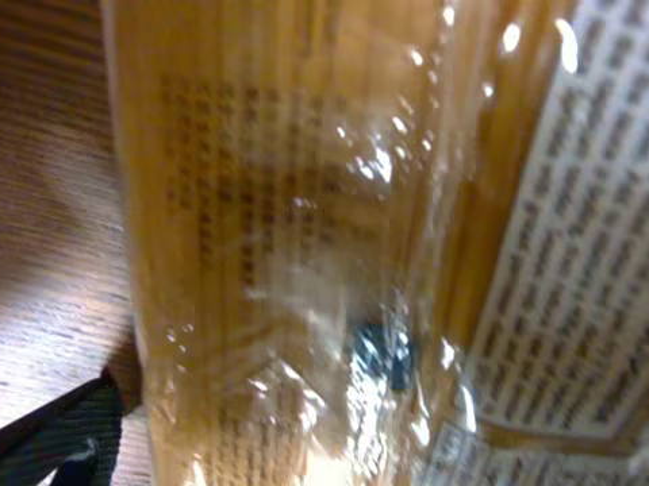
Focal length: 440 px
Please give distance of the spot at (60, 151) from the spot at (88, 96). Give it in cm. Return JSON. Answer: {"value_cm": 1.2}
I want to know how far the spot at (118, 131) is from the spot at (35, 393). Give it in cm. Return JSON. Answer: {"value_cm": 6.7}
What's the depth to the spot at (102, 242) in cm? Return JSON. Answer: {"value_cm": 8.8}
Where along the depth axis is the spot at (118, 131), counting from the camera in cm? Return JSON. Answer: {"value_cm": 7.9}
What is the depth value of the spot at (25, 334) in cm? Return JSON. Answer: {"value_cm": 9.7}
Out of the spot at (35, 393) and the spot at (88, 96), which one is the farther away? Return JSON. Answer: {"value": "spot at (35, 393)"}
Determine whether the spot at (60, 151) is located at a distance greater than 20 cm from the camera. Return JSON. Answer: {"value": false}
